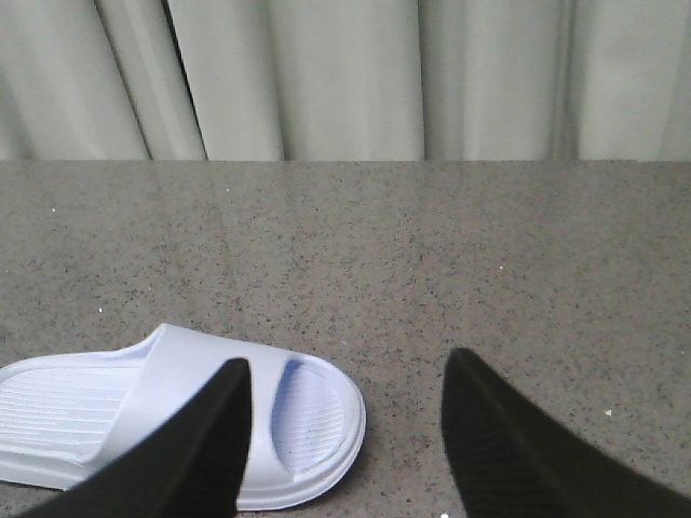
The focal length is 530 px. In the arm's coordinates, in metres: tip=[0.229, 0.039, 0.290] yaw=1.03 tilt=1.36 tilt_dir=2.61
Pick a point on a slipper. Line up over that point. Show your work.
Slipper: at (130, 422)
Going straight down, the gripper lands: below the picture
Error right in the picture ≈ -0.118 m
Error up in the picture ≈ 0.098 m
Picture right, in the arm's axes = (cos(yaw), sin(yaw)) = (cos(1.03), sin(1.03)) = (0.515, 0.857)
Picture up, in the arm's axes = (-sin(yaw), cos(yaw)) = (-0.857, 0.515)
Move = error right · picture right + error up · picture up = -0.118 · (0.515, 0.857) + 0.098 · (-0.857, 0.515) = (-0.145, -0.051) m
Target = tip + move = (0.229, 0.039) + (-0.145, -0.051) = (0.084, -0.012) m
Length of the move = √((-0.145)² + (-0.051)²) = 0.154 m
Lined up before the move (within 0.02 m)? 0.154 ≥ 0.02, so no
